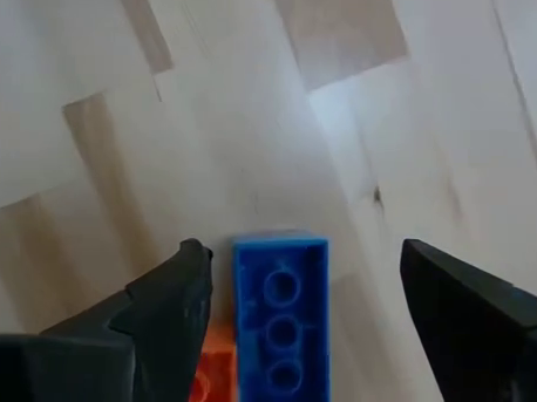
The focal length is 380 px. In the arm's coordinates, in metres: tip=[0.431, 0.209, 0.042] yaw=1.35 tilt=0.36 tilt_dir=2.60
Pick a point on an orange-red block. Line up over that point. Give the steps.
Orange-red block: pixel (211, 373)
Going straight down, the gripper lands at: (292, 246)
Offset right in the picture ≈ -0.027 m
Offset up in the picture ≈ -0.042 m
Picture right, in the arm's axes = (cos(yaw), sin(yaw)) = (cos(1.35), sin(1.35)) = (0.219, 0.976)
Picture up, in the arm's axes = (-sin(yaw), cos(yaw)) = (-0.976, 0.219)
Move = offset right × picture right + offset up × picture up = -0.027 × (0.219, 0.976) + (-0.042) × (-0.976, 0.219) = (0.035, -0.036) m
Goal = tip + move = (0.431, 0.209) + (0.035, -0.036) = (0.466, 0.173) m
Length of the move = √(0.035² + (-0.036)²) = 0.050 m
Already lined up (within 0.02 m)? 0.050 ≥ 0.02, so no
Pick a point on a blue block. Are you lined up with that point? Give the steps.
Blue block: pixel (281, 314)
Going straight down, the gripper lands at: (292, 246)
Offset right in the picture ≈ -0.004 m
Offset up in the picture ≈ -0.023 m
Picture right, in the arm's axes = (cos(yaw), sin(yaw)) = (cos(1.35), sin(1.35)) = (0.219, 0.976)
Picture up, in the arm's axes = (-sin(yaw), cos(yaw)) = (-0.976, 0.219)
Move = offset right × picture right + offset up × picture up = -0.004 × (0.219, 0.976) + (-0.023) × (-0.976, 0.219) = (0.022, -0.009) m
Goal = tip + move = (0.431, 0.209) + (0.022, -0.009) = (0.453, 0.200) m
Length of the move = √(0.022² + (-0.009)²) = 0.024 m
Lined up (within 0.02 m)? 0.024 ≥ 0.02, so no
